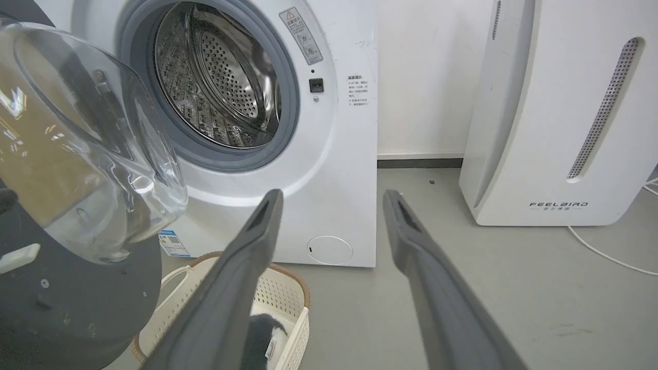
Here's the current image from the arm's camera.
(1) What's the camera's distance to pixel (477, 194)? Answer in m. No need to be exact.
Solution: That's 0.72 meters.
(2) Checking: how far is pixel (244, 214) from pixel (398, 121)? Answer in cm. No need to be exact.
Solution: roughly 65 centimeters
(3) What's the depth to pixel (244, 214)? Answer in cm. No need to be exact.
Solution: Roughly 59 centimeters from the viewpoint.
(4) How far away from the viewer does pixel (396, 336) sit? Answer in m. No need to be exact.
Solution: 0.53 meters, roughly.
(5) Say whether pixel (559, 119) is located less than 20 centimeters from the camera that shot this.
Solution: No
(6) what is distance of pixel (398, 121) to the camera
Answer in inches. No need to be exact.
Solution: The depth is 37 inches.
